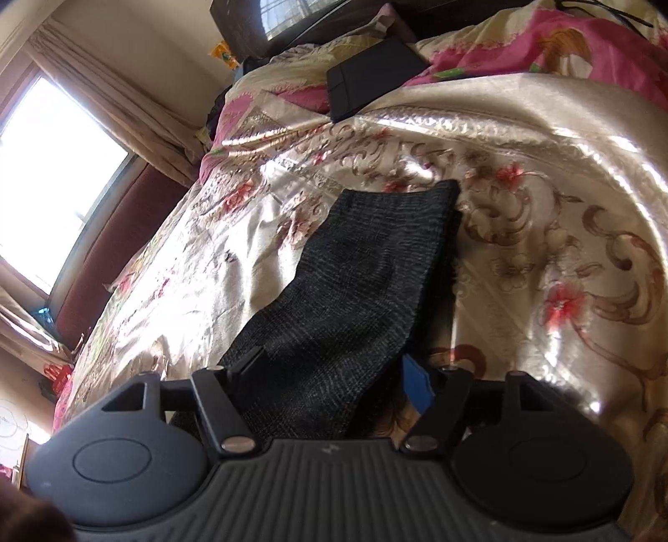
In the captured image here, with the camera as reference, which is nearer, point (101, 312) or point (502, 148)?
point (502, 148)

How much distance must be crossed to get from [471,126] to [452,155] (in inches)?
1.25

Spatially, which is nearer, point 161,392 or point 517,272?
point 161,392

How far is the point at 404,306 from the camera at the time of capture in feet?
0.462

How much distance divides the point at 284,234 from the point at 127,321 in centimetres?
58.7

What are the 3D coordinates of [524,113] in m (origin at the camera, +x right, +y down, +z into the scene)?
(0.135, -0.114, 0.160)

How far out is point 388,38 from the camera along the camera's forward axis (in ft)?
1.492

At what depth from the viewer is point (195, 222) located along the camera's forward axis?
662mm

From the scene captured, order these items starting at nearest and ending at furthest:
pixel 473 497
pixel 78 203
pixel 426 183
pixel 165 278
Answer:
pixel 473 497 < pixel 426 183 < pixel 165 278 < pixel 78 203

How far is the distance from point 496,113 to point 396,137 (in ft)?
0.365

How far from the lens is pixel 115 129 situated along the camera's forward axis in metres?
1.581

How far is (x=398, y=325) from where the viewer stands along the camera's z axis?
0.448 ft

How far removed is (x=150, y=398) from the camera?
6.7 cm

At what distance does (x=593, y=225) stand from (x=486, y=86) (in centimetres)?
16.6

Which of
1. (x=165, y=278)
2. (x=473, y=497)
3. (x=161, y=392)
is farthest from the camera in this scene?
(x=165, y=278)

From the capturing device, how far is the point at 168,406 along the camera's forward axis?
0.233 feet

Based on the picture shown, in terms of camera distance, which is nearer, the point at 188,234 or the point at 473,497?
the point at 473,497

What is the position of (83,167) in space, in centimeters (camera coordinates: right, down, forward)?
(-190.4, -86.5, 174.6)

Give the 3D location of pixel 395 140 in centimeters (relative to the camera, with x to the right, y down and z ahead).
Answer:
(6.4, -13.4, 27.6)

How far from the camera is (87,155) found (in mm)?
1732

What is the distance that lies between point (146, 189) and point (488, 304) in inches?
89.33

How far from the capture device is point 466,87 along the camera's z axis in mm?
219

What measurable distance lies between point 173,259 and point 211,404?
67.6cm
